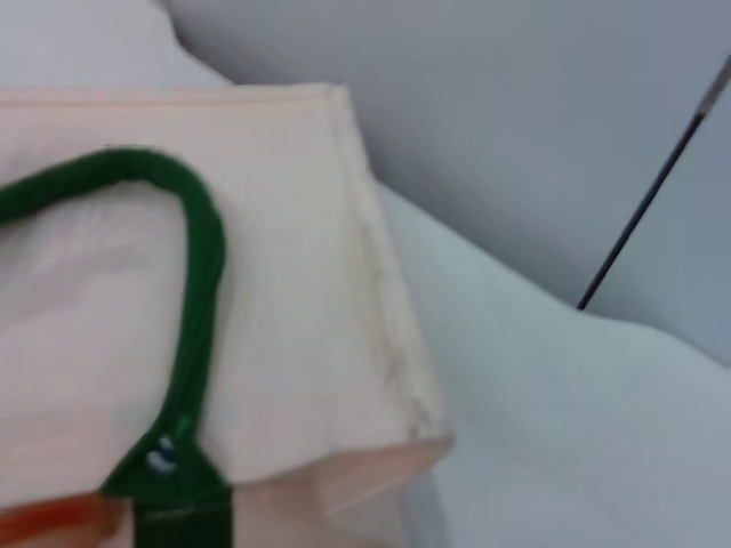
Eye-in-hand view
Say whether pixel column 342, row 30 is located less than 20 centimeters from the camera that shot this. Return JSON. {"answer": false}
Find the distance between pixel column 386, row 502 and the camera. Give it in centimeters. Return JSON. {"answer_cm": 29.3}
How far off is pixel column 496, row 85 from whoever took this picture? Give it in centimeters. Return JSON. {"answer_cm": 35.7}
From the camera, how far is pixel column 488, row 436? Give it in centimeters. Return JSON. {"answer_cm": 32.2}
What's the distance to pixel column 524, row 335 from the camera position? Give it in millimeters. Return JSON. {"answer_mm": 365}
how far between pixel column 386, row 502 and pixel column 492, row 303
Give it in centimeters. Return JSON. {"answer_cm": 13.2}
